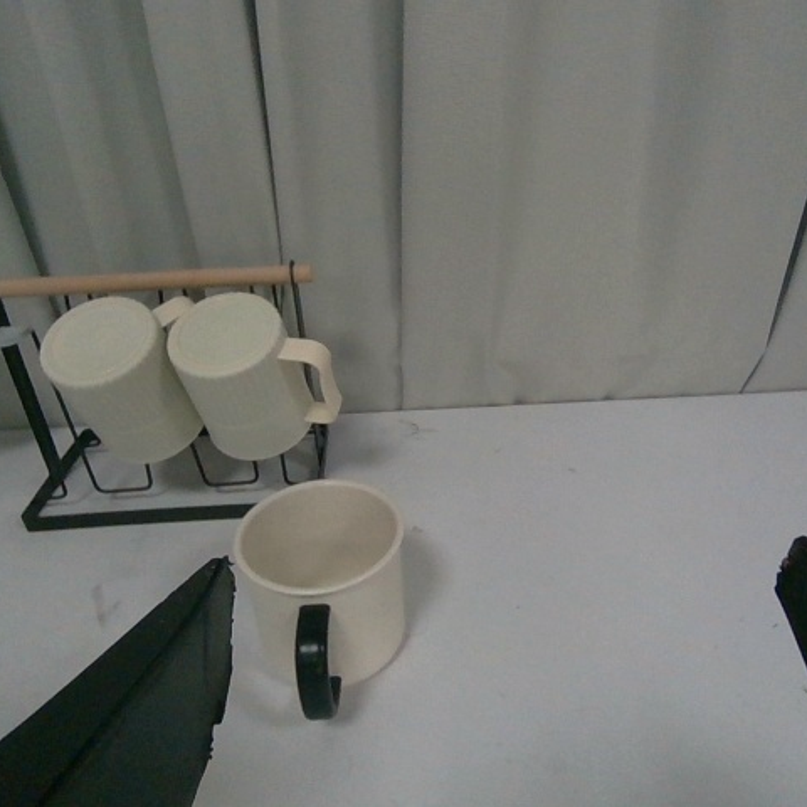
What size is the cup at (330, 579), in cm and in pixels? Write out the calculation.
Physical size ≈ 12.1 cm
Endpoints: (302, 485), (360, 680)
Size in the image = √((360 − 302)² + (680 − 485)²) = 203 px
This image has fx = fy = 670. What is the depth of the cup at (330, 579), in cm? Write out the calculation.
Distance = focal length × physical size ÷ size in the image = 670 × 12.1 ÷ 203 = 39.9 cm
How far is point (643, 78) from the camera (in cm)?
48.6
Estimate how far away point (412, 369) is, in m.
0.627
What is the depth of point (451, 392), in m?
0.653
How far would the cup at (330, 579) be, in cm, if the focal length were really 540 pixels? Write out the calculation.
Distance = focal length × physical size ÷ size in the image = 540 × 12.1 ÷ 203 = 32.2 cm
